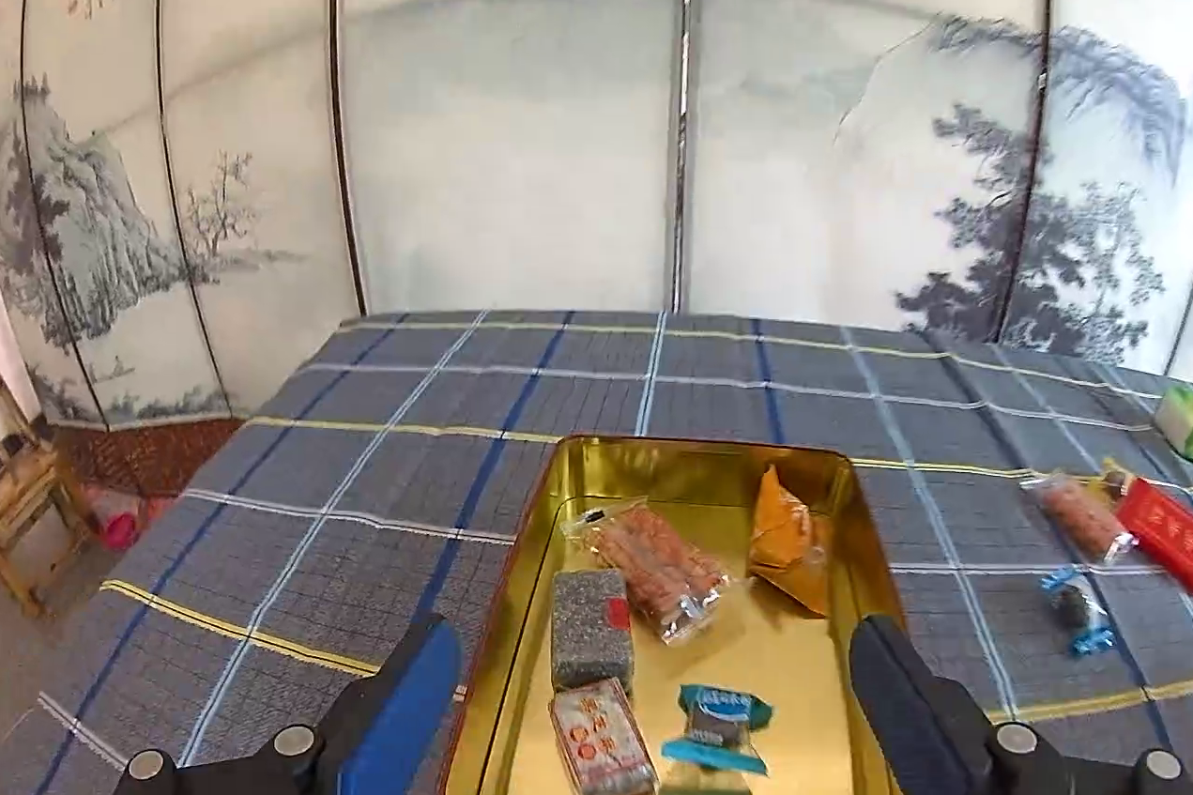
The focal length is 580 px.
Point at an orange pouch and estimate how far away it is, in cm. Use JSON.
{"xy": [787, 542], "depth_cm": 30.2}
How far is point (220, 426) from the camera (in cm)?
105.7
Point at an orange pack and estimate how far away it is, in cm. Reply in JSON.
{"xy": [1078, 517], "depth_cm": 34.4}
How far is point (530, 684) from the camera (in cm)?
25.8
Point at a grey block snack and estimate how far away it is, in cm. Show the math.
Pixel: (591, 640)
Edges: (550, 632), (628, 628)
Apparent size = sqrt((628 - 550)^2 + (632 - 628)^2) = 78 px
Physical size ≈ 3.6 cm
Distance = focal length * physical size / apparent size = 580 * 3.6 / 78 = 26.8 cm
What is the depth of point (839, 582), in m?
0.316
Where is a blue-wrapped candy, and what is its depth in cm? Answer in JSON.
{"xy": [716, 725], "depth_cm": 21.7}
